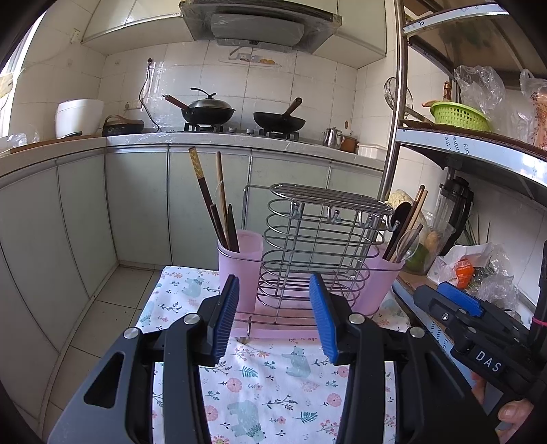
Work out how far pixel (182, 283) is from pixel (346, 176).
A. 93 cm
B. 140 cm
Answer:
A
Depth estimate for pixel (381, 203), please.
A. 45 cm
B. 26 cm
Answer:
B
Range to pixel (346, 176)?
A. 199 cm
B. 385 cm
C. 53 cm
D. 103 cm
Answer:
D
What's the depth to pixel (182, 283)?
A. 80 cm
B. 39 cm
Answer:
B
